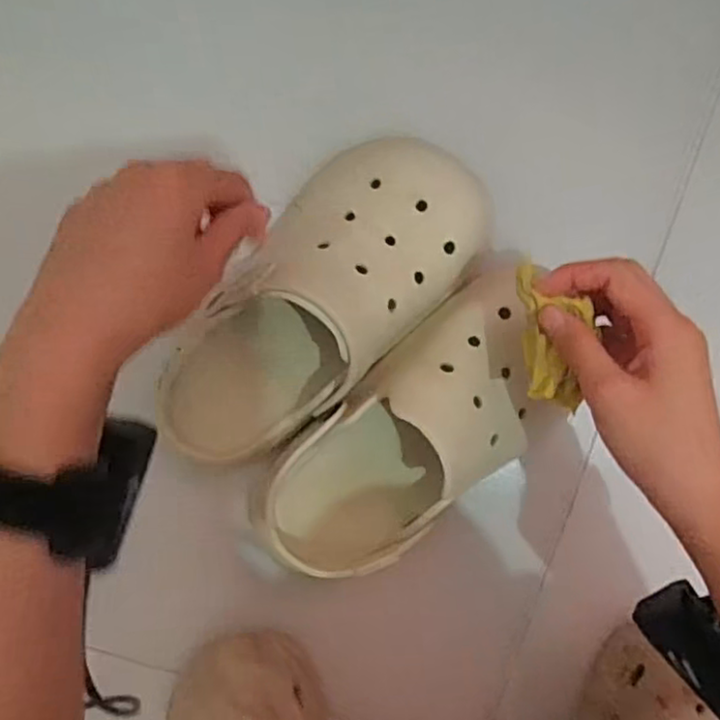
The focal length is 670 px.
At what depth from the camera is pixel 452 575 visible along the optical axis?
1.554 feet

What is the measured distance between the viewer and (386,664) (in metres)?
0.478

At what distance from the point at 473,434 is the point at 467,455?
1.3cm

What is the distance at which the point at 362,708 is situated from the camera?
481mm

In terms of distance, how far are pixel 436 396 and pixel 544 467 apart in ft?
0.456

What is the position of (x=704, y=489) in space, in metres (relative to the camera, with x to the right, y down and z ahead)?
(0.154, 0.058, 0.296)

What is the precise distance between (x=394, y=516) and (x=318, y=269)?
178mm

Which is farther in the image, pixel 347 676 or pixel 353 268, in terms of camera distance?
pixel 347 676

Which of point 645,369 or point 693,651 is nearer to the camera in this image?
point 645,369

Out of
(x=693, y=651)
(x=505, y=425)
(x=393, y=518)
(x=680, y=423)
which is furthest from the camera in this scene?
(x=393, y=518)

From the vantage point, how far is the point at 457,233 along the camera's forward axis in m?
0.406

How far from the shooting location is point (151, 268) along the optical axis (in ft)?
0.900

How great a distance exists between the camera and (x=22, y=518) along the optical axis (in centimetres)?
24.4

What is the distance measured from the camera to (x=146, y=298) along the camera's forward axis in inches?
10.82

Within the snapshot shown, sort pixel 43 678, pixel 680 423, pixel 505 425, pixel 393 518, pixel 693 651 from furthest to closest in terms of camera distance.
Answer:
pixel 393 518, pixel 505 425, pixel 693 651, pixel 680 423, pixel 43 678

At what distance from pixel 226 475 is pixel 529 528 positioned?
0.717 ft

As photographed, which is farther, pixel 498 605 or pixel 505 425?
pixel 498 605

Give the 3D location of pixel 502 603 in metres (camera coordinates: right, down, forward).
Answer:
(0.104, 0.176, 0.476)

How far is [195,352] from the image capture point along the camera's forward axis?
0.432 metres

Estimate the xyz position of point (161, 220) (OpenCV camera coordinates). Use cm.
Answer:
(-8.2, -5.8, 27.8)

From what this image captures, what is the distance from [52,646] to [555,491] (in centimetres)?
33.9

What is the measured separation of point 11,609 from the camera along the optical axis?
242 millimetres

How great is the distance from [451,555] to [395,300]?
0.652ft
